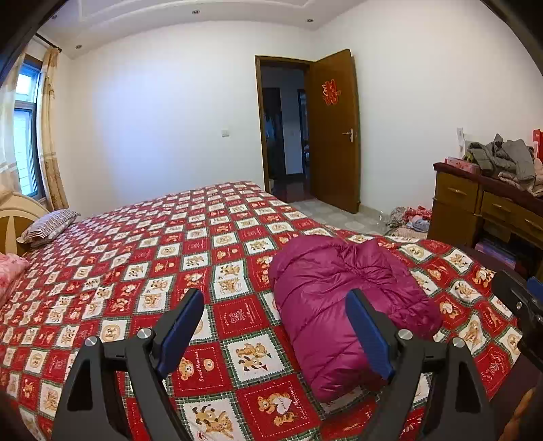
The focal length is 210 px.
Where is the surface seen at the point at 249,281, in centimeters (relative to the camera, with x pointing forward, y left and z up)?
(46.6, 5.4, -10.8)

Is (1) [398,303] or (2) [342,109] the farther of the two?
(2) [342,109]

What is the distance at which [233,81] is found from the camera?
1.973 metres

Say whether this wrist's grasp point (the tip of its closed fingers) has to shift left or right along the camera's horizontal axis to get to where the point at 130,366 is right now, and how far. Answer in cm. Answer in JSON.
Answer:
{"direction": "left", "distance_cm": 5.0}

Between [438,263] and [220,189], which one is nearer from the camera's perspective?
[438,263]

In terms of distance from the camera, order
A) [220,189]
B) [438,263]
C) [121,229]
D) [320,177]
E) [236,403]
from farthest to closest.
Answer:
[320,177] > [220,189] > [121,229] > [438,263] > [236,403]

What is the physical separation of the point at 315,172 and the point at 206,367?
118.50 inches

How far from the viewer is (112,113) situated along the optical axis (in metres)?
1.522

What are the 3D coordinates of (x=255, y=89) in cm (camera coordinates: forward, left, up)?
(211.4, 22.1, 176.1)

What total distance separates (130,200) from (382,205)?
112.06 inches

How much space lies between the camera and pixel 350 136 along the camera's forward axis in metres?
2.092

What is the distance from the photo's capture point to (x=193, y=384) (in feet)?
0.775

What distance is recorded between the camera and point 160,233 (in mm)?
761

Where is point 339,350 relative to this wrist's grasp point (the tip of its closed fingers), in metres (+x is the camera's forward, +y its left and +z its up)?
(0.064, -0.072, -0.093)

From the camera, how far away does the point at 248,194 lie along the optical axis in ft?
3.820

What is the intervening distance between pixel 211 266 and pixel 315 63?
2.934 meters

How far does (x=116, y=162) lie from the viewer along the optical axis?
176.0 centimetres

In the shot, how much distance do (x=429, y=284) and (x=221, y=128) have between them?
2.444 m

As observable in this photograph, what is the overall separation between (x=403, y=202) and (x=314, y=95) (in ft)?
6.019

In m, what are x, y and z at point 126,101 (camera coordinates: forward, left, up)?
(1.549, 1.650, 1.482)

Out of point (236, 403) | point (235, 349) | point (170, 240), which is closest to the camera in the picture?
point (236, 403)

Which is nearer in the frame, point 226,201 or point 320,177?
point 226,201

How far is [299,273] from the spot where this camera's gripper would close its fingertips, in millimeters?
196

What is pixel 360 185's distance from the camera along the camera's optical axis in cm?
231.4

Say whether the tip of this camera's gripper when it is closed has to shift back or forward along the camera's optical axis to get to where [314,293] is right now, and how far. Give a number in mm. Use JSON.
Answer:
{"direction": "forward", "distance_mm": 147}

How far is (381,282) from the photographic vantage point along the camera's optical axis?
0.883 ft

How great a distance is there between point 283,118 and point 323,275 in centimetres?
442.0
